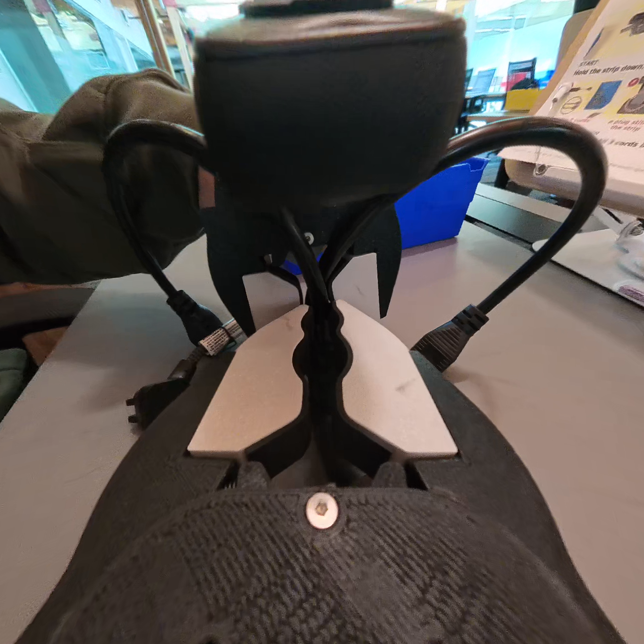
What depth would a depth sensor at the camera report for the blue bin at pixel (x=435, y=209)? It's 36.3 centimetres away.
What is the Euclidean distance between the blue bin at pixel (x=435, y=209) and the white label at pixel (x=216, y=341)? ~32.5 centimetres
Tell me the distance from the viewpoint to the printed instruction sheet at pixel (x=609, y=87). The depth is 24.9 centimetres.
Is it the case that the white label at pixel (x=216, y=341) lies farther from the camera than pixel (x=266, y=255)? yep
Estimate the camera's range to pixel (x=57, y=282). It's roughly 23.9 centimetres from the lens.
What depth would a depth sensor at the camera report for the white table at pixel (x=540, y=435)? The white table at pixel (x=540, y=435) sits about 17.5 centimetres away.
